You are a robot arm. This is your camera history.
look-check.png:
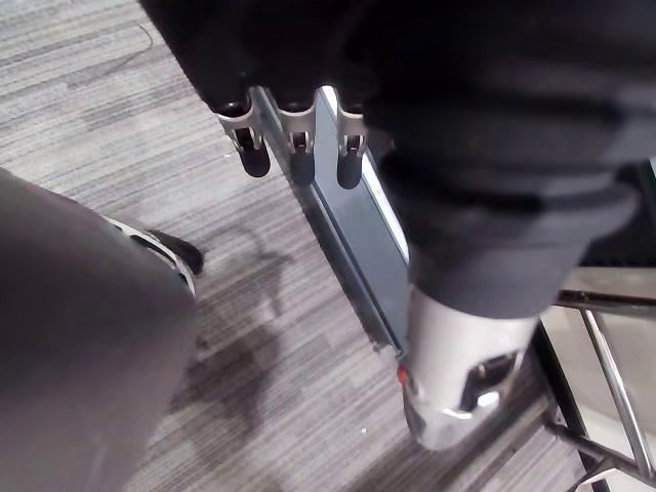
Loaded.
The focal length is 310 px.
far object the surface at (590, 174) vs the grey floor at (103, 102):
the grey floor at (103, 102)
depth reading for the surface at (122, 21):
528 millimetres
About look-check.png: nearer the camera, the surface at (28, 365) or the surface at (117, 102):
the surface at (28, 365)
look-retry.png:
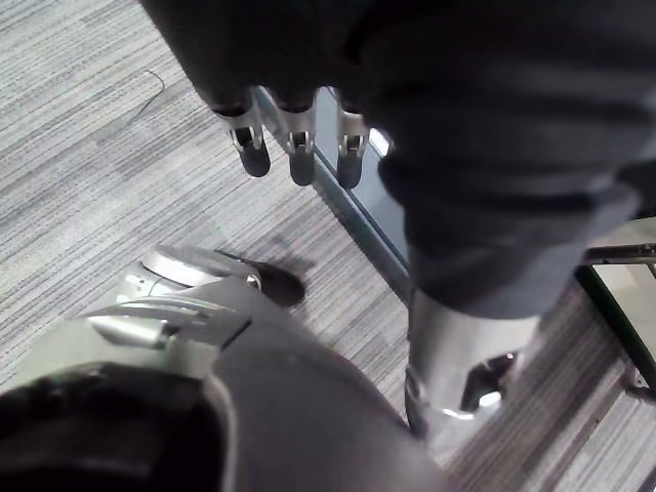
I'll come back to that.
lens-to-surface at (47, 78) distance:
517 millimetres
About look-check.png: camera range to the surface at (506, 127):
55 millimetres
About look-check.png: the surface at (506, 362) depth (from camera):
87 millimetres
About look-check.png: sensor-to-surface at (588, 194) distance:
64 millimetres
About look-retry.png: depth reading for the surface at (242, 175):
575 millimetres
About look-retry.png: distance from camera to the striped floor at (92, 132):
526 millimetres
